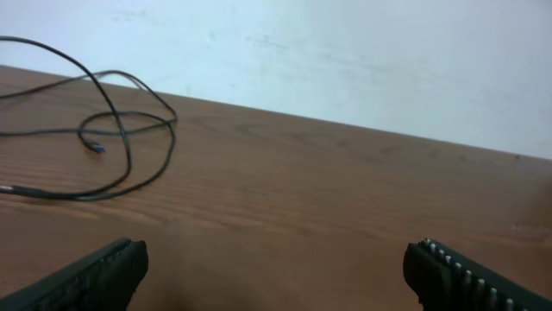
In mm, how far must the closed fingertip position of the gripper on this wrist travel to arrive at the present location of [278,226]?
254

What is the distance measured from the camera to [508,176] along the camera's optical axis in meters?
0.656

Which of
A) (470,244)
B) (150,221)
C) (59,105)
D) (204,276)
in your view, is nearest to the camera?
(204,276)

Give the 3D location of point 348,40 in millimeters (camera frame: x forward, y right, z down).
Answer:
(567, 144, -236)

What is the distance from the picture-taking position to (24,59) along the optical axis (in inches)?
20.32

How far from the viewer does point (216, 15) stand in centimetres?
51.4

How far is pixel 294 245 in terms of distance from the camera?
1.066 feet

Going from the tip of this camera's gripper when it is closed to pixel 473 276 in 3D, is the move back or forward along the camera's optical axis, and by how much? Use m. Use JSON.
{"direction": "back", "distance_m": 0.026}

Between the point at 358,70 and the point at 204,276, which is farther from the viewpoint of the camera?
the point at 358,70

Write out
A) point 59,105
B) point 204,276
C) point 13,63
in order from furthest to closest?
point 13,63 → point 59,105 → point 204,276

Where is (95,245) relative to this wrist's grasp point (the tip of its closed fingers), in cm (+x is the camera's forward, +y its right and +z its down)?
(16.9, -17.3, 5.1)

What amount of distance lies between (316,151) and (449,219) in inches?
9.68

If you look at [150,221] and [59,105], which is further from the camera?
[59,105]

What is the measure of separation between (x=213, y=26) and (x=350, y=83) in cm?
30.8

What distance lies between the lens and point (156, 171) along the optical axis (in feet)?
1.225

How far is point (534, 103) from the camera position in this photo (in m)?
0.711

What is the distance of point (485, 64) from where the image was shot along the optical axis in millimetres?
636

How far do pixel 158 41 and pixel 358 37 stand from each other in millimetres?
392

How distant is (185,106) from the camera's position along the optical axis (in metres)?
0.550

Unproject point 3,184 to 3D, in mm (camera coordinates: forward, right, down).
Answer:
(298, -295, 30)

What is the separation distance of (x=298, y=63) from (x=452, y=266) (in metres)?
0.550

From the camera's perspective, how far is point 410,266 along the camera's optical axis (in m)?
0.100

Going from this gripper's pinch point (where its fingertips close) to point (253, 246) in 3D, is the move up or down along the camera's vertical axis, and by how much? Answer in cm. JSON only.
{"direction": "down", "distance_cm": 6.6}

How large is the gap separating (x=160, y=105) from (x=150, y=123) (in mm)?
71

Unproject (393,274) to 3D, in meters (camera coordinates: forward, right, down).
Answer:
(0.325, 0.135, 0.138)

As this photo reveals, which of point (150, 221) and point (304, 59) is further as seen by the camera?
point (304, 59)

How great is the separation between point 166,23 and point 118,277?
534 mm
